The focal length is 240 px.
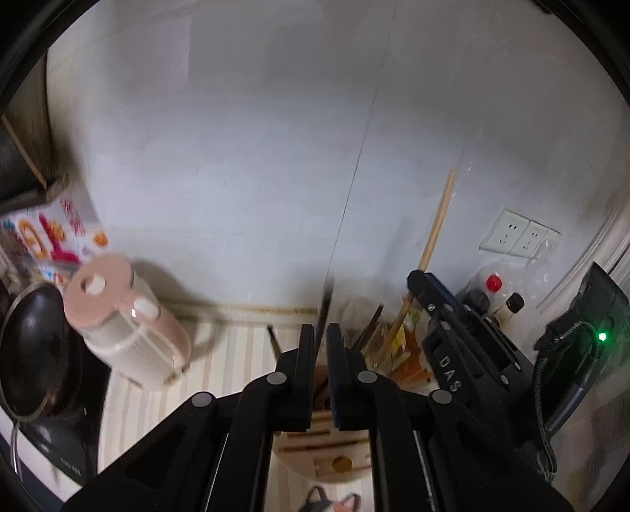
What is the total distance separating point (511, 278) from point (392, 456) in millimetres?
571

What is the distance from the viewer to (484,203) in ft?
0.97

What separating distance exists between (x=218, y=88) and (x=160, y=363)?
392mm

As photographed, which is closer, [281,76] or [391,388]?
[391,388]

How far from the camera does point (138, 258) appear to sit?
340mm

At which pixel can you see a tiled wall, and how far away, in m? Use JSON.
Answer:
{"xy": [276, 138], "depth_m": 0.228}

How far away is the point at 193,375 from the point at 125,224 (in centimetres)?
29.8

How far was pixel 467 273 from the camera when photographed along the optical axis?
0.42m

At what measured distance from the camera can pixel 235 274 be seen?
0.39m

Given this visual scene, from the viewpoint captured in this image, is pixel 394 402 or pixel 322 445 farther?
pixel 322 445

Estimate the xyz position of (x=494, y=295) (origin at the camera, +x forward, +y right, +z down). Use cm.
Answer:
(36.7, 33.8, 5.4)

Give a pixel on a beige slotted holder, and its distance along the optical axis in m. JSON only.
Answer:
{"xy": [327, 457], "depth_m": 0.174}

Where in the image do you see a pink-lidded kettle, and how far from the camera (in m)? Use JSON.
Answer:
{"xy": [126, 323], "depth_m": 0.225}

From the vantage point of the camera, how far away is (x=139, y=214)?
0.28 meters

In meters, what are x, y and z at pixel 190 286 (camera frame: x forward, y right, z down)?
(0.403, -0.240, 0.037)

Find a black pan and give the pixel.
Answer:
[36,347]

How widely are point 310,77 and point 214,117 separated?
107 mm

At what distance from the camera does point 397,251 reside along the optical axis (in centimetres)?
36.6

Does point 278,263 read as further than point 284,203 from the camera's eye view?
Yes

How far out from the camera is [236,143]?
0.23 m

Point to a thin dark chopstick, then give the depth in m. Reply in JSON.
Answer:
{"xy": [326, 303], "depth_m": 0.443}

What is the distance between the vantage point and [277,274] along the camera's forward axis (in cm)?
39.1
